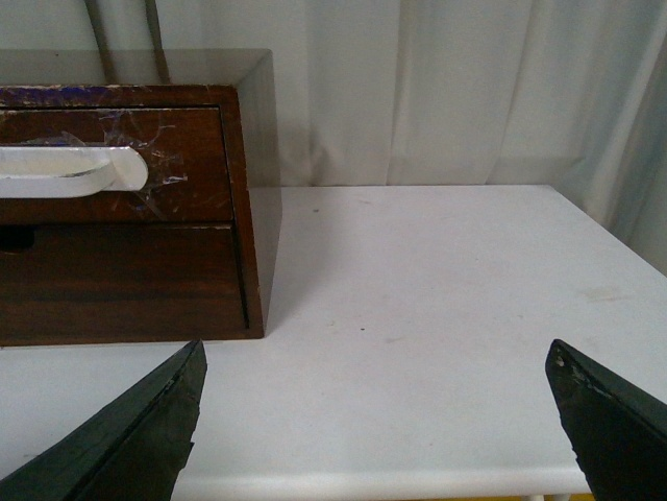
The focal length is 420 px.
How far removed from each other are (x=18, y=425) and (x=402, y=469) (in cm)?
27.3

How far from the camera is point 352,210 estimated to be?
60.0 centimetres

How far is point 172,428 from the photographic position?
0.084 m

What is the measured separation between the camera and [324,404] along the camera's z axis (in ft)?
1.025

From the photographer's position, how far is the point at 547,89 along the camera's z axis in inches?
23.23

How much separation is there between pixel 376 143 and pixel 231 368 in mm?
416

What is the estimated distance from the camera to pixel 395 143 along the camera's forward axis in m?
0.629

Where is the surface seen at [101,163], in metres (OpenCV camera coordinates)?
(-0.152, -0.060, 0.271)

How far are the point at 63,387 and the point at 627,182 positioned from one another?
79.4 centimetres

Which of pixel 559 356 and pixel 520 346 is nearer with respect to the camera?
pixel 559 356

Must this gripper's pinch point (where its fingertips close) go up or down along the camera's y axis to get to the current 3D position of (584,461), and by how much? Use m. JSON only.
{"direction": "down", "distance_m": 0.021}

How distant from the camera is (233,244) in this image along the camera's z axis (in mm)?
309

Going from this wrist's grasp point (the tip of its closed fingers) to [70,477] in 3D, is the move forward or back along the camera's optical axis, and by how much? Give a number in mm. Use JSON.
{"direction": "back", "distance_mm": 39}

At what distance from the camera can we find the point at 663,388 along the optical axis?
328mm

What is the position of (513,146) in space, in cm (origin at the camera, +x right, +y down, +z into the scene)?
(27.9, -16.8, 64.1)

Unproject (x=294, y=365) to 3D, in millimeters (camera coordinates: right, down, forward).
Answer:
(-32, 92, 345)

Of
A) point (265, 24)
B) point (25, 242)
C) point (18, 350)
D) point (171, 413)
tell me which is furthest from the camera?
point (265, 24)

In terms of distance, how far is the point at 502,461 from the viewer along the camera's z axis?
275 mm

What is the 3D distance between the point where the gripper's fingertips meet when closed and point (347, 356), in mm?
263

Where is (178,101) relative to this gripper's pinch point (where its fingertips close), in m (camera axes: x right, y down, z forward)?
(-0.105, -0.119, 0.159)

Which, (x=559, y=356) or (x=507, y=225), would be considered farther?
(x=507, y=225)

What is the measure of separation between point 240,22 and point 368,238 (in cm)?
32.0

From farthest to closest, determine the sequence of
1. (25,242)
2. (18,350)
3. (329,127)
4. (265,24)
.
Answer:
(329,127)
(265,24)
(18,350)
(25,242)

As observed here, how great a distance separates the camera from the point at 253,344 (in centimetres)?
36.3

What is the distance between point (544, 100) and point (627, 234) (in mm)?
281

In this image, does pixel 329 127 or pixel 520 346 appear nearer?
pixel 520 346

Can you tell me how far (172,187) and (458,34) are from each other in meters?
0.448
